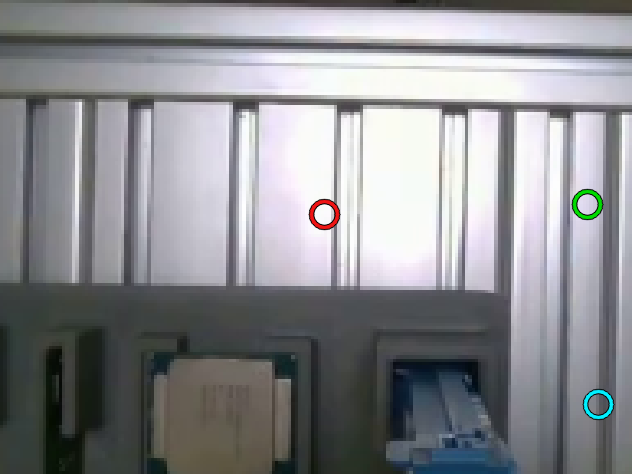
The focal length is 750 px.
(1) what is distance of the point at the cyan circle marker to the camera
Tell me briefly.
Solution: Around 26.9 cm.
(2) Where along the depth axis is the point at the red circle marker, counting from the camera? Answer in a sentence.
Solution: I'd say 28.1 cm.
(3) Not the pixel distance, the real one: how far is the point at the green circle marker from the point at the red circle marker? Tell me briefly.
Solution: Best guess: 9.8 cm.
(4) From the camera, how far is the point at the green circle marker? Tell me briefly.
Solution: Estimated at 27.2 cm.
